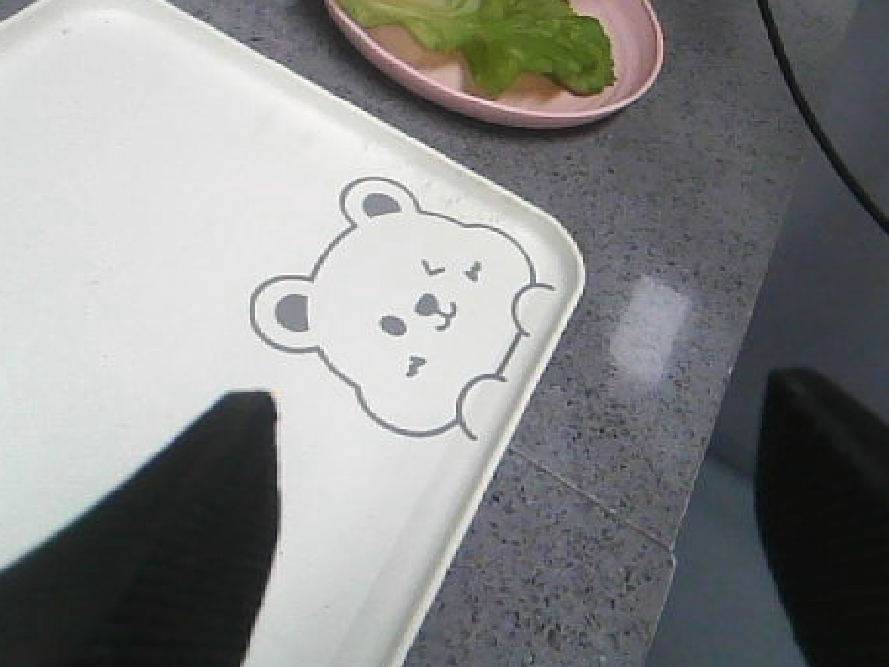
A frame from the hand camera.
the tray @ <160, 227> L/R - Left
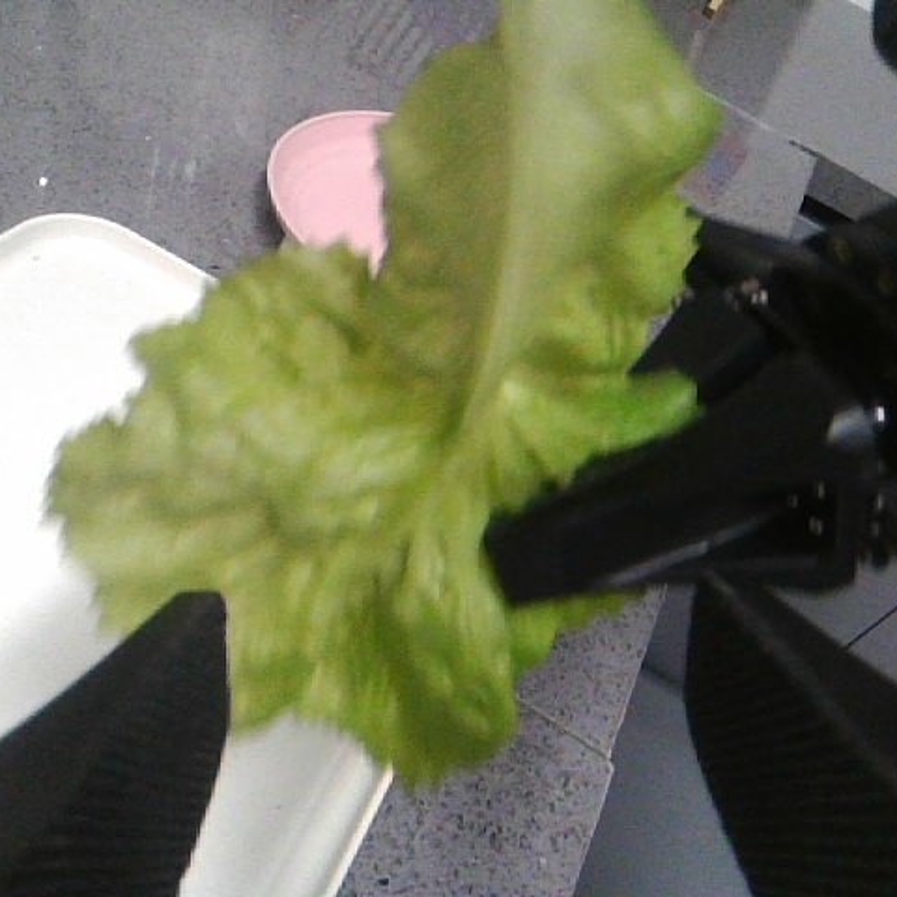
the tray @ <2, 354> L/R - Left
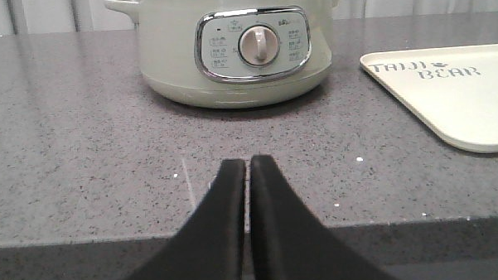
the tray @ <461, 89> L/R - Right
